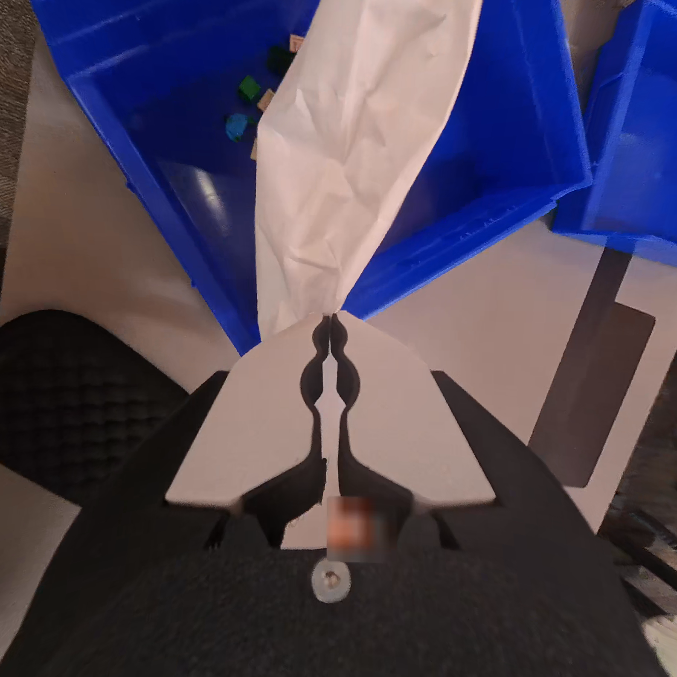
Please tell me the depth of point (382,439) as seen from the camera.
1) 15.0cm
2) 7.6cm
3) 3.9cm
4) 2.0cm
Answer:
2
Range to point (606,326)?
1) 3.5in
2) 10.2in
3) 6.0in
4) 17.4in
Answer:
4
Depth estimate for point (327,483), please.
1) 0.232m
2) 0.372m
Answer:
2
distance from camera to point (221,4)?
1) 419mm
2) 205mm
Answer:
2
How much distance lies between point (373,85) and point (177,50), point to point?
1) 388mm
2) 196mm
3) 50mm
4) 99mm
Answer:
2
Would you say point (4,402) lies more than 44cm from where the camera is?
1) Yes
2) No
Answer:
2
